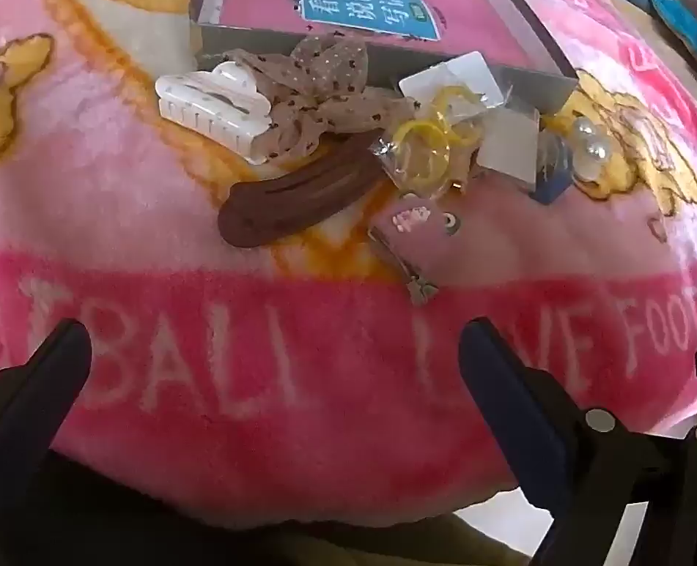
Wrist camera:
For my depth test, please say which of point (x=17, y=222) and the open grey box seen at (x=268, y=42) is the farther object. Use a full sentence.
Measured from the camera, the farther of point (x=17, y=222) and the open grey box seen at (x=268, y=42) is the open grey box seen at (x=268, y=42).

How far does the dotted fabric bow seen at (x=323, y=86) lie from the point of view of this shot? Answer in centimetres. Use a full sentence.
The dotted fabric bow seen at (x=323, y=86) appears at a camera distance of 24.5 centimetres.

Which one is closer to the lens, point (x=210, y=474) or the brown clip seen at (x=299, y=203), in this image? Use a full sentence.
Between point (x=210, y=474) and the brown clip seen at (x=299, y=203), the lens is nearest to point (x=210, y=474).

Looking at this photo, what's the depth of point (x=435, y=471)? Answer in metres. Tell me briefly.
The camera is separated from point (x=435, y=471) by 0.207 metres.

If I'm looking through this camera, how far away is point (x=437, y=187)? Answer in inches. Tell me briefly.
The camera sees point (x=437, y=187) at a depth of 9.8 inches.

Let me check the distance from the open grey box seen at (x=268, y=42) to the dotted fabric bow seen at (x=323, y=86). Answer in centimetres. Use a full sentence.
From the open grey box seen at (x=268, y=42) to the dotted fabric bow seen at (x=323, y=86) it is 5.2 centimetres.

